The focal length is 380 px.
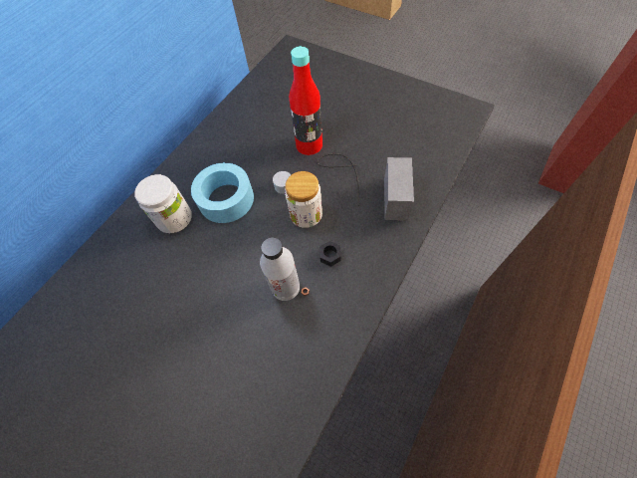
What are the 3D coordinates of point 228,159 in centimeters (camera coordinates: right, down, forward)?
(-20.1, -17.6, 85.1)

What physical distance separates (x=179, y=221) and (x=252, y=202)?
0.147 m

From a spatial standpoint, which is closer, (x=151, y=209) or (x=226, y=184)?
(x=151, y=209)

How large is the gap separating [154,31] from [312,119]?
1.571 ft

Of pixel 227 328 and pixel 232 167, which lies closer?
pixel 227 328

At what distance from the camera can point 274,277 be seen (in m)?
0.591

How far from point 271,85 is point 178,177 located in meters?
0.338

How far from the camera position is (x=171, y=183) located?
69.7 cm

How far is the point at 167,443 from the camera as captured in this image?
1.928 ft

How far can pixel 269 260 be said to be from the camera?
569mm

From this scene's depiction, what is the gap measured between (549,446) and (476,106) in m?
0.709

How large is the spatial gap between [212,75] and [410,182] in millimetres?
751

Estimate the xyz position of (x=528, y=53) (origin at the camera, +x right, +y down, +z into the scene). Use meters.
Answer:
(1.244, -1.103, 2.266)

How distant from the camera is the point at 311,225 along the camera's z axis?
74.7 cm

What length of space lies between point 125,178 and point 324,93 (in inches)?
22.62

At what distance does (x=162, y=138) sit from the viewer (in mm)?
1076

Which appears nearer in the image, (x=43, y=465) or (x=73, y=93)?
(x=43, y=465)

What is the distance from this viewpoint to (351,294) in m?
0.687

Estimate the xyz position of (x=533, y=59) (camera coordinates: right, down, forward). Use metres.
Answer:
(1.265, -1.054, 2.239)

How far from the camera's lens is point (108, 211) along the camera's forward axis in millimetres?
1022

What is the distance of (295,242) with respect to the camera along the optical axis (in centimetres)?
74.3
